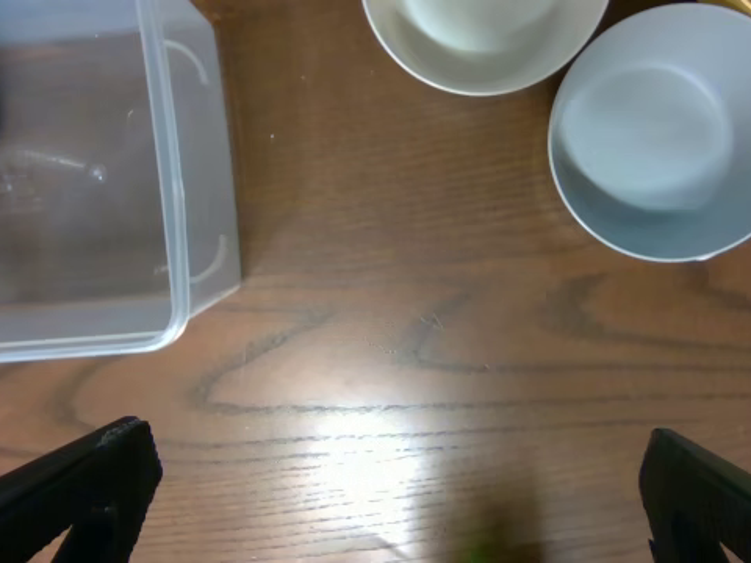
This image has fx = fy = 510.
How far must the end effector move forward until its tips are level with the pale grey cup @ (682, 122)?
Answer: Still 21.9 centimetres.
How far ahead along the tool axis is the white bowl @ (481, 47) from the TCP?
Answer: The white bowl @ (481, 47): 24.2 centimetres.
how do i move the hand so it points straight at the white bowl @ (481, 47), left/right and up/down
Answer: Correction is 4.9 centimetres right and 7.2 centimetres up.
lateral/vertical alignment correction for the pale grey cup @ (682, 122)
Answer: Roughly 16.0 centimetres right and 3.4 centimetres up.
